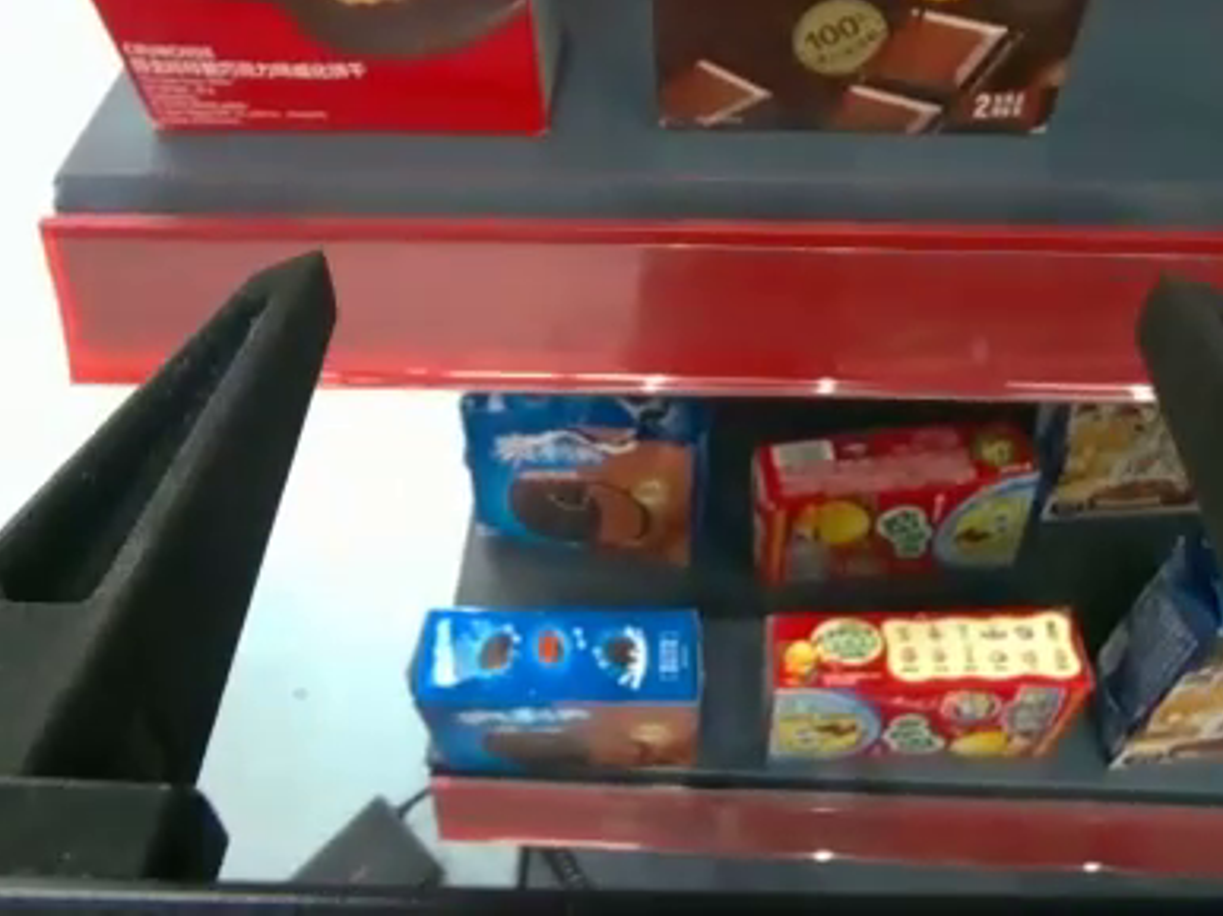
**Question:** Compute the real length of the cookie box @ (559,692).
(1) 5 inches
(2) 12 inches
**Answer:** 1

